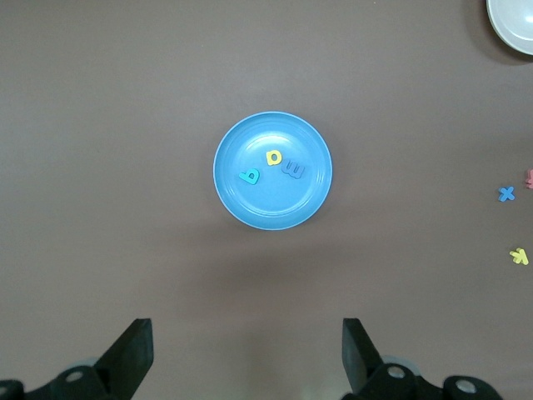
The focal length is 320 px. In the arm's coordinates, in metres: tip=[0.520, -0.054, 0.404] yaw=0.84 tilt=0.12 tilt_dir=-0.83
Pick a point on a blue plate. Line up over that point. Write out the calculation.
Blue plate: at (242, 209)
Where the gripper would land: (265, 190)
Error right in the image ≈ -0.041 m
Error up in the image ≈ -0.031 m
Image right, in the arm's axes = (cos(yaw), sin(yaw)) = (cos(0.84), sin(0.84)) = (0.667, 0.745)
Image up, in the arm's axes = (-sin(yaw), cos(yaw)) = (-0.745, 0.667)
Move = error right * image right + error up * image up = -0.041 * (0.667, 0.745) + (-0.031) * (-0.745, 0.667) = (-0.004, -0.051) m
Goal = tip + move = (0.520, -0.054) + (-0.004, -0.051) = (0.516, -0.105) m
Distance to move = sqrt((-0.004)^2 + (-0.051)^2) = 0.051 m
Lined up before moving (within 0.02 m)? 0.051 >= 0.02, so no
